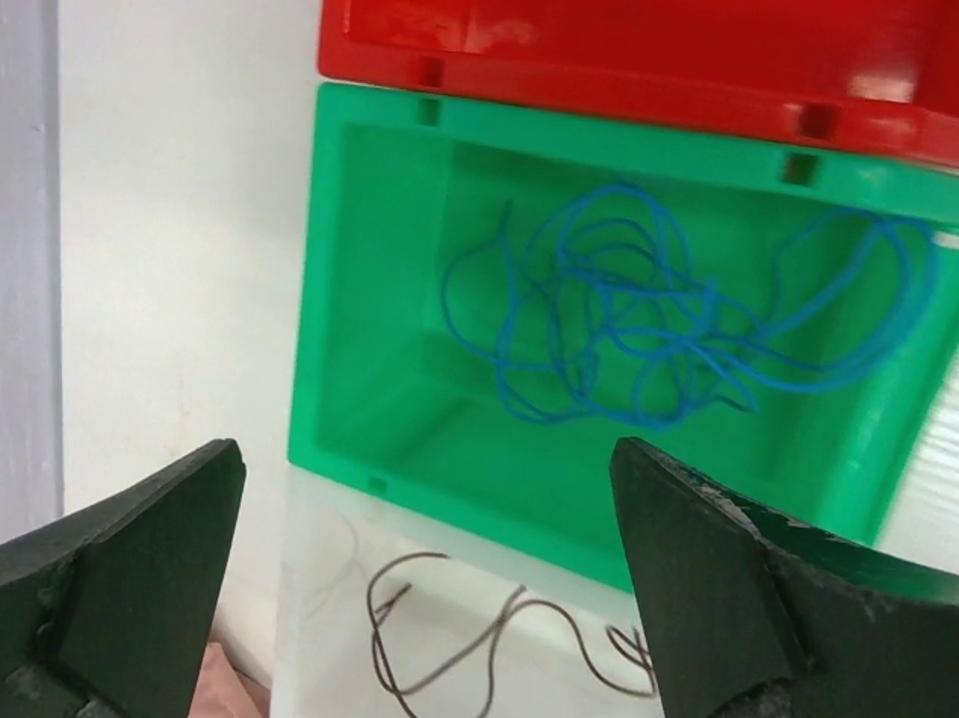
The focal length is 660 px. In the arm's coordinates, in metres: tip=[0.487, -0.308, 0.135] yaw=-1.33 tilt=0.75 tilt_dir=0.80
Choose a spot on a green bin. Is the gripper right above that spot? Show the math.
Green bin: at (330, 303)
Going straight down, the gripper lands at: (562, 343)
Error right in the image ~ -0.052 m
Error up in the image ~ 0.024 m
Image right, in the arm's axes = (cos(yaw), sin(yaw)) = (cos(-1.33), sin(-1.33)) = (0.238, -0.971)
Image up, in the arm's axes = (-sin(yaw), cos(yaw)) = (0.971, 0.238)
Move = error right * image right + error up * image up = -0.052 * (0.238, -0.971) + 0.024 * (0.971, 0.238) = (0.011, 0.056) m
Target = tip + move = (0.487, -0.308) + (0.011, 0.056) = (0.498, -0.252) m
Distance to move = sqrt(0.011**2 + 0.056**2) = 0.057 m
Lined up (within 0.02 m)? 0.057 >= 0.02, so no
